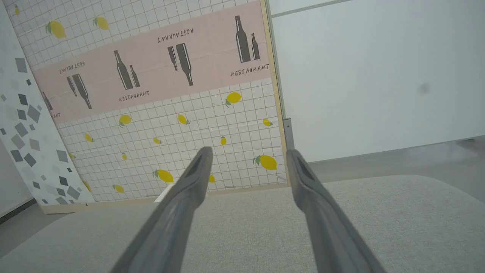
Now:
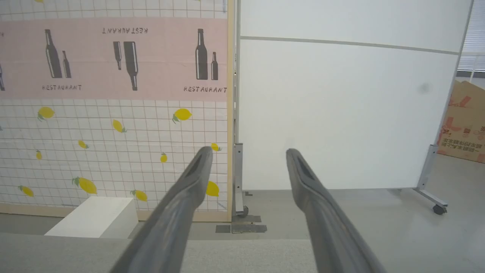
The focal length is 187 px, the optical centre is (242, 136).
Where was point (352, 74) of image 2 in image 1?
[394, 23]
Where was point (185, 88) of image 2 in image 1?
[232, 73]
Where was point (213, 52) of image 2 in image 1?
[252, 34]
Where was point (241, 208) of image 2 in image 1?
hidden
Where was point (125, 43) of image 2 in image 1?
[177, 46]
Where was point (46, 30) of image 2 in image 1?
[114, 51]
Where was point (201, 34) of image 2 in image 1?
[238, 21]
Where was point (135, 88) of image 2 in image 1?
[191, 84]
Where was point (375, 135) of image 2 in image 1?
[433, 82]
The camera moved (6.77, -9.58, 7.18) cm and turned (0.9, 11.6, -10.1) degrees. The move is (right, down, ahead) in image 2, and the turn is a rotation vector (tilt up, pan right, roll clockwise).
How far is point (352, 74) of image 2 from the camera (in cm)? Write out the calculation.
Match in image 1: (394, 23)
Lens distortion: too large to triangulate
Estimated depth ≈ 93.1 cm
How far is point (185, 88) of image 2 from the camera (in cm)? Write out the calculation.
Match in image 1: (232, 73)
Lens distortion: small
With the camera's turn undone = (232, 73) rotated by (-0.9, -11.6, 10.1) degrees = (205, 71)
Shift in x = 205 − 185 = 20 px
Pixels from centre = 205 − 242 = -37 px
Depth = (focal length × move right − pixels from centre × move ahead) ÷ shift = (187 × 6.77 − (-37) × 7.18) ÷ 20 = (1265.99 − (-265.66)) ÷ 20 = 1531.65 ÷ 20 = 76.6 cm
